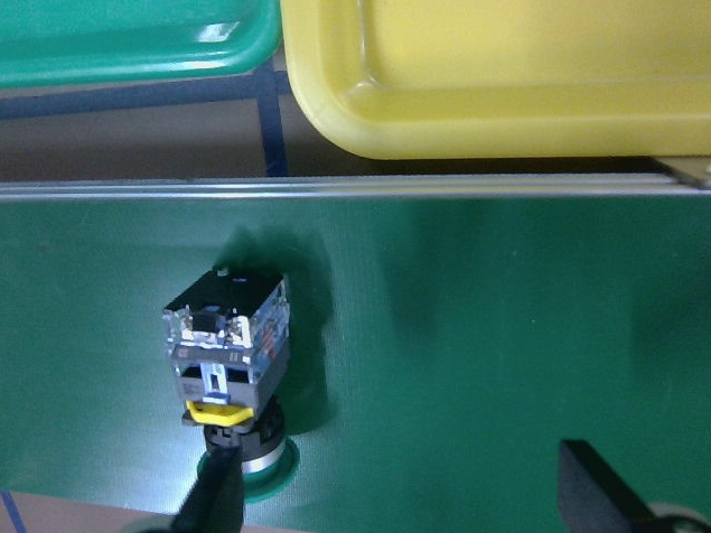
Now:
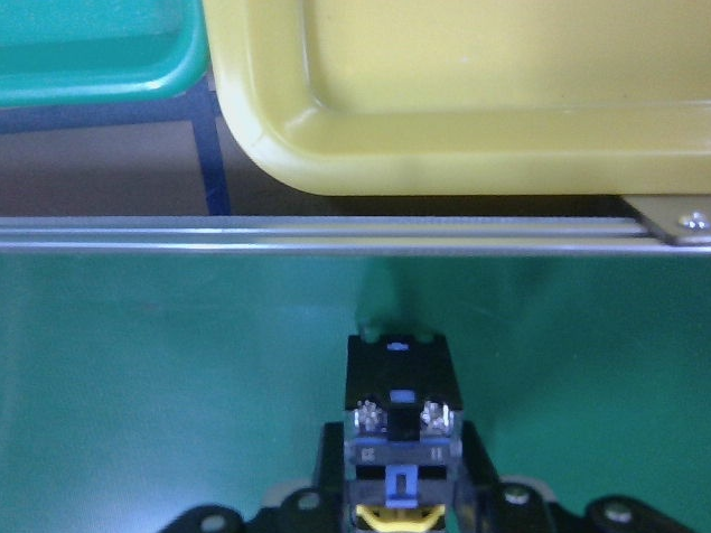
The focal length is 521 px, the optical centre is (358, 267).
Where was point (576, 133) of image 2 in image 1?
[609, 102]
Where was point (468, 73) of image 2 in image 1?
[510, 51]
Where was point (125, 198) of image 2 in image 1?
[194, 171]
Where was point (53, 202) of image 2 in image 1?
[129, 174]
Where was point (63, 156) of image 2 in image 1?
[141, 132]
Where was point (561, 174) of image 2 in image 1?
[596, 137]
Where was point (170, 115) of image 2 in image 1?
[239, 94]
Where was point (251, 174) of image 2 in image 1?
[309, 147]
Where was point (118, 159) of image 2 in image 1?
[189, 134]
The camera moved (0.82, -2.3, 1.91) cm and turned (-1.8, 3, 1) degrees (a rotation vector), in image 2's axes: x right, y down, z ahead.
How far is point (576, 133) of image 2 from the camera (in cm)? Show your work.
Same point in image 1: (609, 102)
Lens distortion: small
Corrected for the turn = (609, 102) rotated by (1.8, -3, -1) degrees = (576, 84)
Parallax in y = 84 - 133 = -49 px
Pixels from centre = 84 - 267 = -183 px
Depth = (focal length * move down - pixels from centre * move ahead) / parallax = (521 * (-2.3) - (-183) * 1.91) / (-49) = (-1198.3 - (-349.53)) / (-49) = -848.77 / (-49) = 17.3 cm
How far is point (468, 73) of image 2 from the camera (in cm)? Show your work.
Same point in image 1: (510, 51)
Lens distortion: small
Corrected for the turn = (510, 51) rotated by (1.8, -3, -1) degrees = (479, 32)
Parallax in y = 32 - 73 = -41 px
Pixels from centre = 32 - 267 = -235 px
Depth = (focal length * move down - pixels from centre * move ahead) / parallax = (521 * (-2.3) - (-235) * 1.91) / (-41) = (-1198.3 - (-448.85)) / (-41) = -749.45 / (-41) = 18.3 cm
